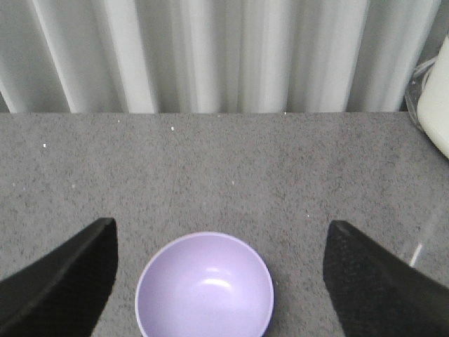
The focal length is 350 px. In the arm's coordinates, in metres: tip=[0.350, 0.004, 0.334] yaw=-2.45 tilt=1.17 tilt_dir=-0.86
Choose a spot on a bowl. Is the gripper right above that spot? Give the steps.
Bowl: pixel (205, 286)
Where the gripper would land: below the picture
Offset right in the picture ~ -0.029 m
Offset up in the picture ~ 0.117 m
Picture right, in the arm's axes = (cos(yaw), sin(yaw)) = (cos(-2.45), sin(-2.45)) = (-0.770, -0.638)
Picture up, in the arm's axes = (-sin(yaw), cos(yaw)) = (0.638, -0.770)
Move = offset right * picture right + offset up * picture up = -0.029 * (-0.770, -0.638) + 0.117 * (0.638, -0.770) = (0.097, -0.072) m
Goal = tip + move = (0.350, 0.004) + (0.097, -0.072) = (0.447, -0.068) m
Distance to move = sqrt(0.097**2 + (-0.072)**2) = 0.121 m
Lined up (within 0.02 m)? 0.121 >= 0.02, so no
